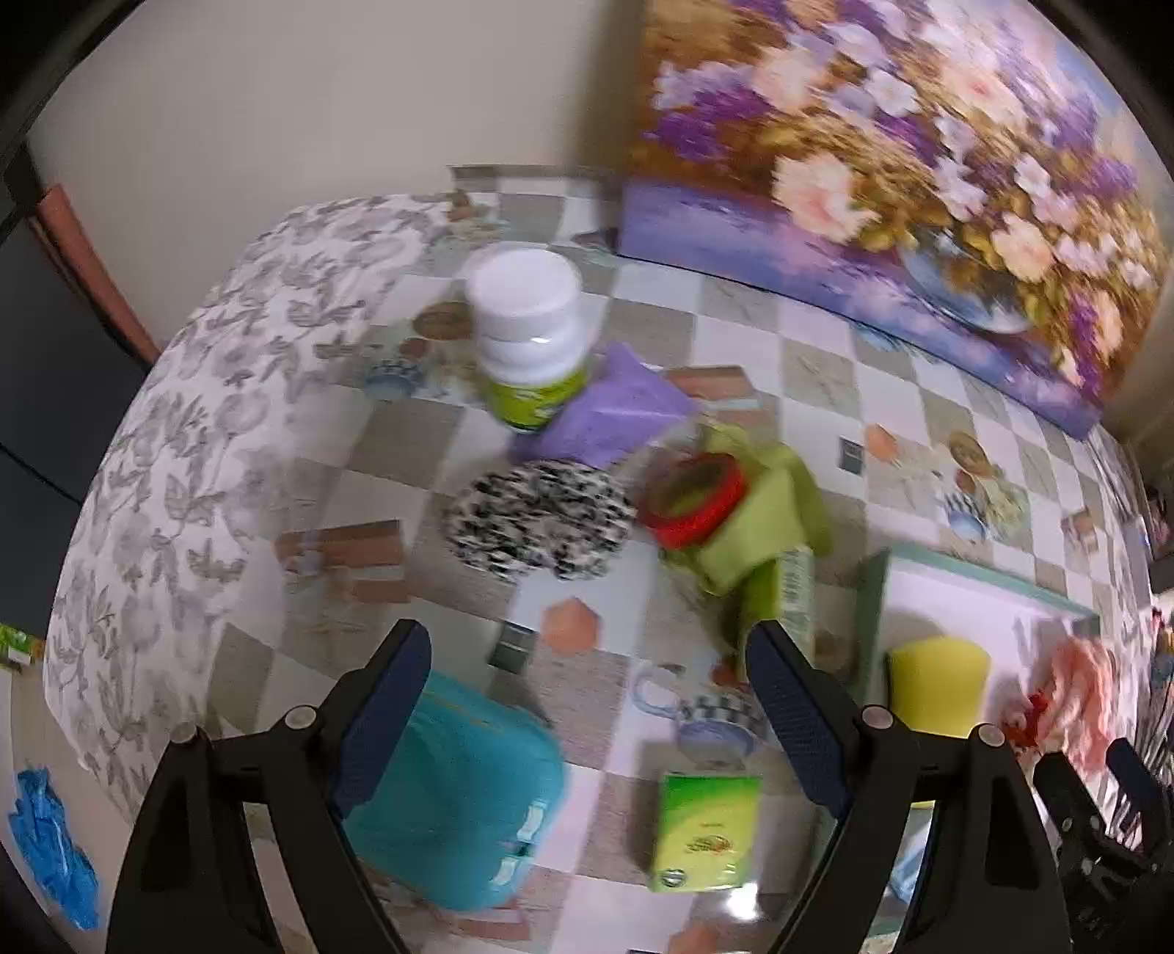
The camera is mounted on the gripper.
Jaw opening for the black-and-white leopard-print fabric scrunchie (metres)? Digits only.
0.052
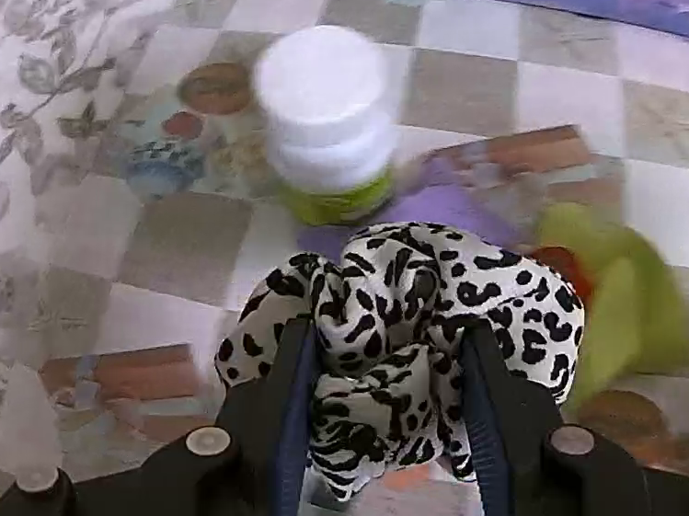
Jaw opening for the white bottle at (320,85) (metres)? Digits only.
0.048
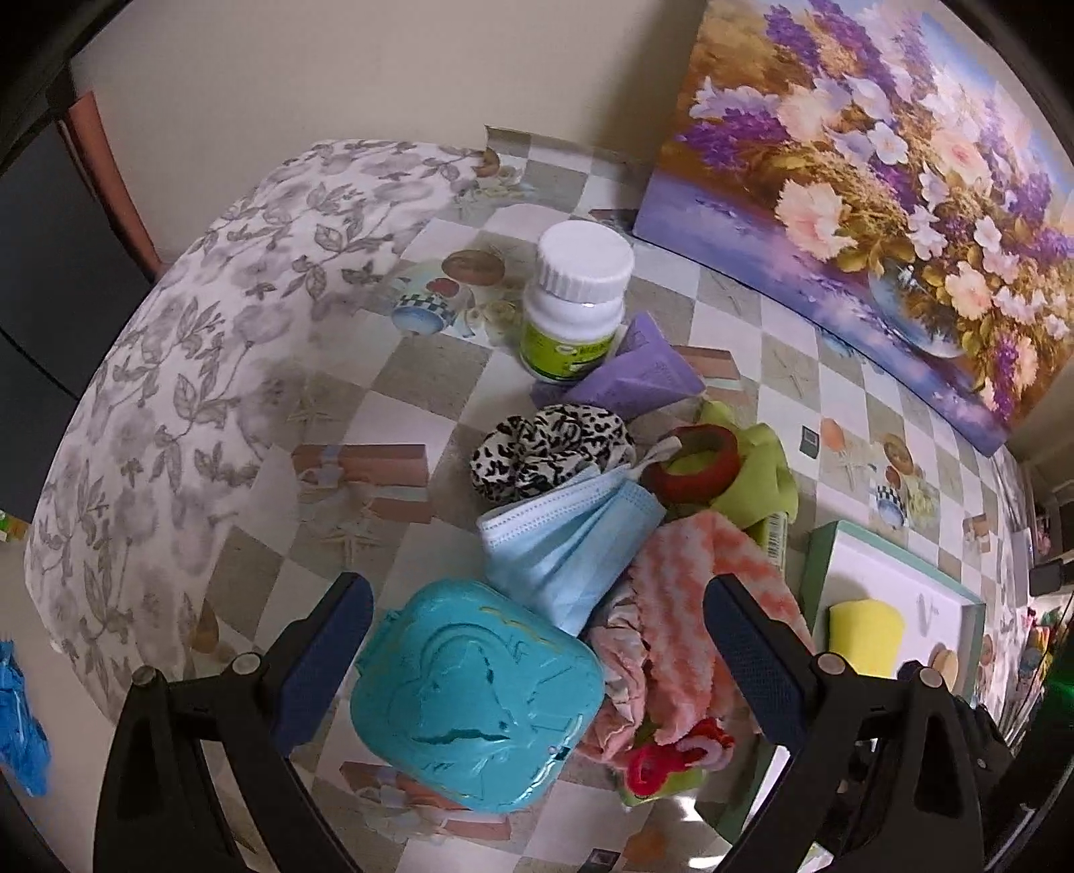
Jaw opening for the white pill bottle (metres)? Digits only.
0.055
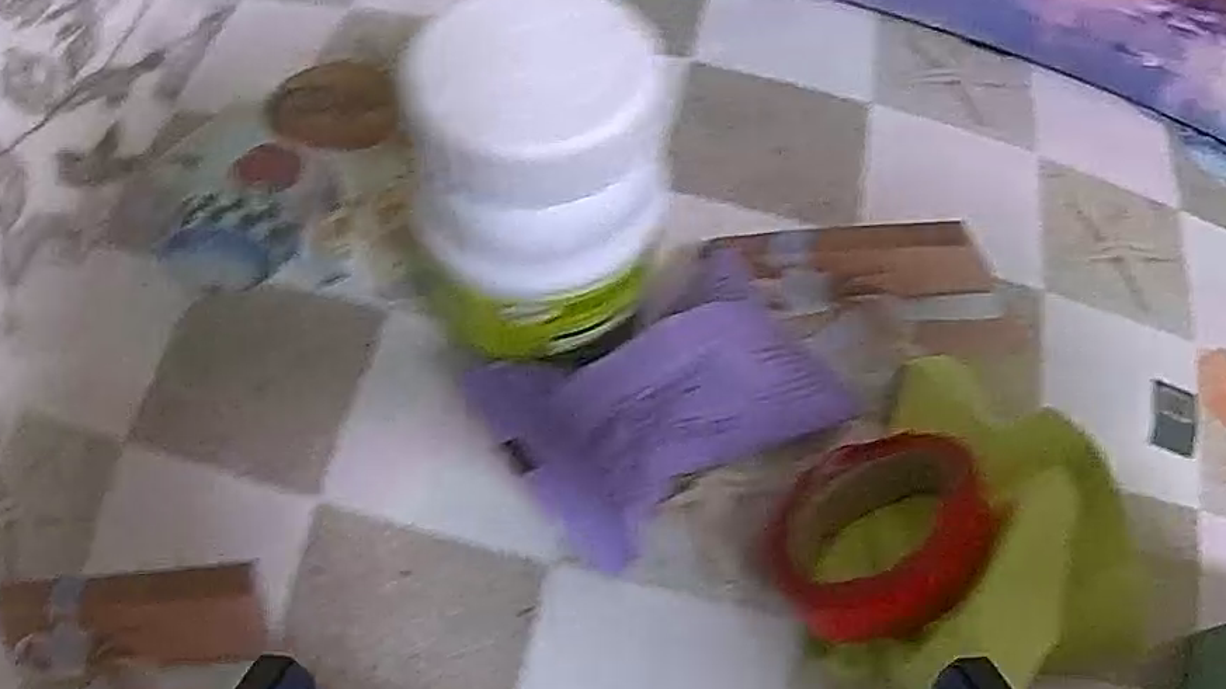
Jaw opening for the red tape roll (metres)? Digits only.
0.054
